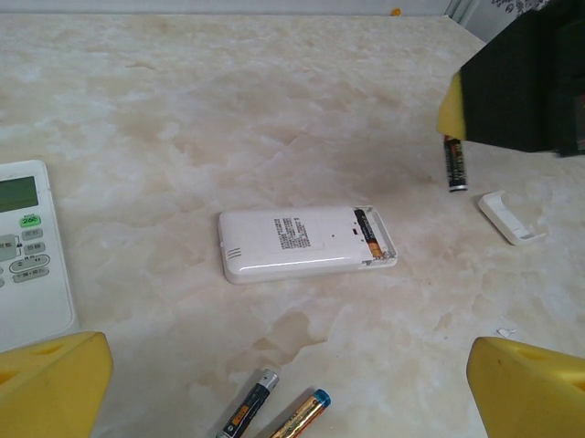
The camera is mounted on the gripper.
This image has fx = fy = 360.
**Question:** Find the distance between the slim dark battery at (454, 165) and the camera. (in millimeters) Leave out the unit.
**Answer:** 192

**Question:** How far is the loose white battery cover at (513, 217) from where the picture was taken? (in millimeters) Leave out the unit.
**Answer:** 337

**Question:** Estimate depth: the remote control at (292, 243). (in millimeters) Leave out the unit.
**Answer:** 244

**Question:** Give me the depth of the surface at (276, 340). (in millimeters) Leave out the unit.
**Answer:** 217

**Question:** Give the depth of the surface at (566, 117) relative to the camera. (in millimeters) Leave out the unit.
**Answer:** 125

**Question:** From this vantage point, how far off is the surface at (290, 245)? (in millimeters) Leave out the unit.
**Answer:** 242

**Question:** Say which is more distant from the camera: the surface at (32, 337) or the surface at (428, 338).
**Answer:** surface at (428, 338)

